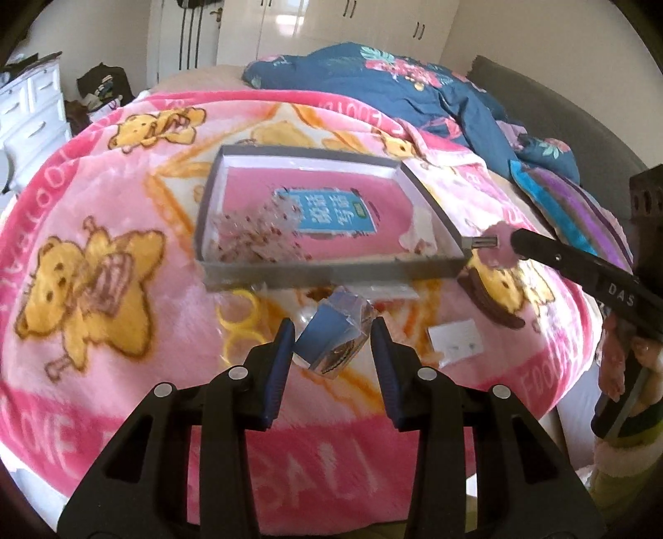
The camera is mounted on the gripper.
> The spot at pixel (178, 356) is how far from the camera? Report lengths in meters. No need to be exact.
About 0.16 meters
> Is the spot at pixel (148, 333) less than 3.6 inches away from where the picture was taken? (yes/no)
No
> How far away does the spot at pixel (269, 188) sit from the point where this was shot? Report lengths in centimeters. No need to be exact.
About 33 centimeters
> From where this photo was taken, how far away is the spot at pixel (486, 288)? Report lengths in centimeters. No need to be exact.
About 30 centimeters
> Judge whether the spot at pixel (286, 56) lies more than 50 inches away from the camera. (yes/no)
No
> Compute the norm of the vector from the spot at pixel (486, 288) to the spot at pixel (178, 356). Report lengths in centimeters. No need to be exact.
About 36 centimeters
